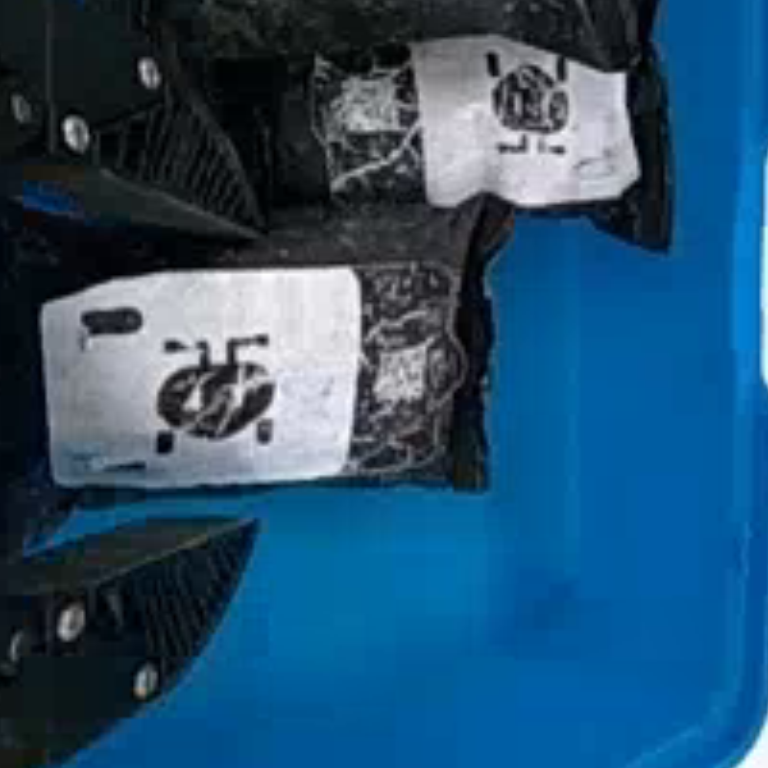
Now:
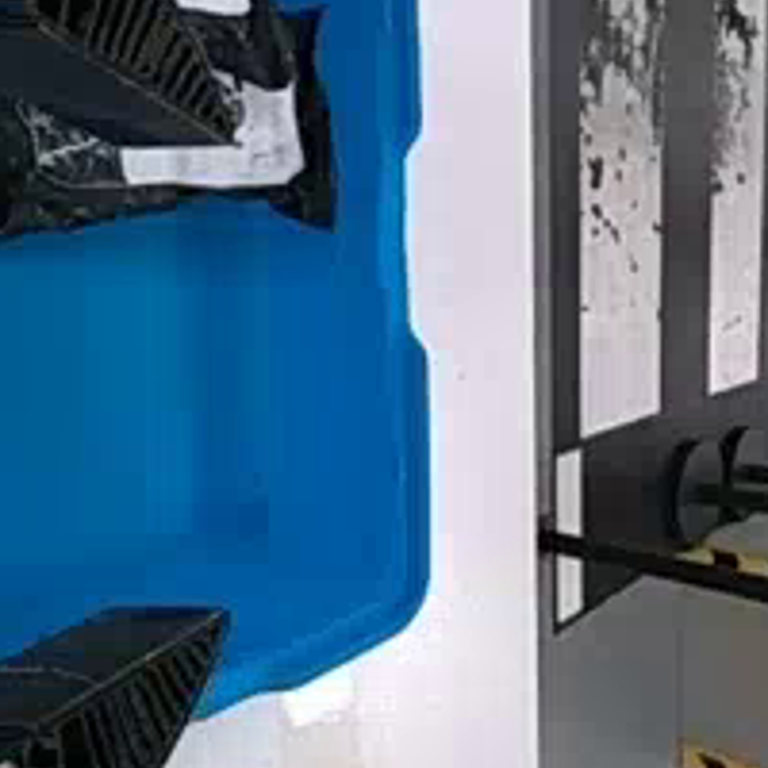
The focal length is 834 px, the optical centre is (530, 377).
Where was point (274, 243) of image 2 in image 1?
[594, 262]
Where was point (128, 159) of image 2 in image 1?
[434, 173]
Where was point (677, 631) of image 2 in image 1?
out of view
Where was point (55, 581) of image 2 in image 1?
[337, 668]
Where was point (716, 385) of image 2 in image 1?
out of view
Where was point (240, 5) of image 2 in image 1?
out of view
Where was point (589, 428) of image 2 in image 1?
out of view
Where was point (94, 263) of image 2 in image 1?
hidden
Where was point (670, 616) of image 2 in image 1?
out of view
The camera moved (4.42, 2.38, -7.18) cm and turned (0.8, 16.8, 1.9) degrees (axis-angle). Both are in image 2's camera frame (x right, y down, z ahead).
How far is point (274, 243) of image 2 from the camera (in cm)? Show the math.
Match in image 1: (594, 262)
Lens distortion: small
With the camera's turn undone = (594, 262) rotated by (-0.8, -16.8, -1.9) degrees = (343, 274)
Disparity in x = 343 - 274 = 69 px
Pixels from centre = 343 - 530 = -187 px
Depth = (focal length * move right - pixels from centre * move ahead) / disparity = (834 * 4.42 - (-187) * (-7.18)) / 69 = (3686.28 - 1342.66) / 69 = 2343.62 / 69 = 34.0 cm
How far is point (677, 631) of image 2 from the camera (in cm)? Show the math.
Match in image 1: out of view, so can't triangulate
Estimated depth ≈ 250.7 cm
